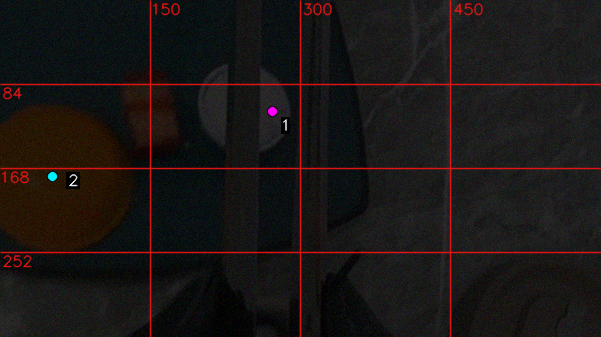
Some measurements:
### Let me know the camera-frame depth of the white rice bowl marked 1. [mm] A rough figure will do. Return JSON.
{"estimate_mm": 297}

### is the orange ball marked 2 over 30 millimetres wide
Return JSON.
{"estimate": true}

